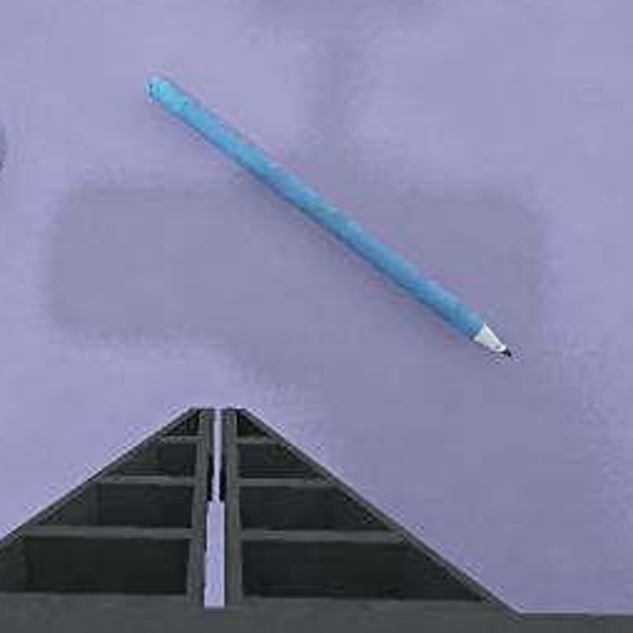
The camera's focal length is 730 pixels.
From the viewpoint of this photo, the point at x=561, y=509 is 0.231 m away.
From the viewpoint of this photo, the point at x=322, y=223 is 0.232 m away.
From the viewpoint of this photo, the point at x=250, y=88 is 0.243 m away.
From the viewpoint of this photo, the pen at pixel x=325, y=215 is 0.231 m away.
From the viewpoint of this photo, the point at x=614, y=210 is 0.249 m away.
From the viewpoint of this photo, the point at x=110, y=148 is 0.234 m away.
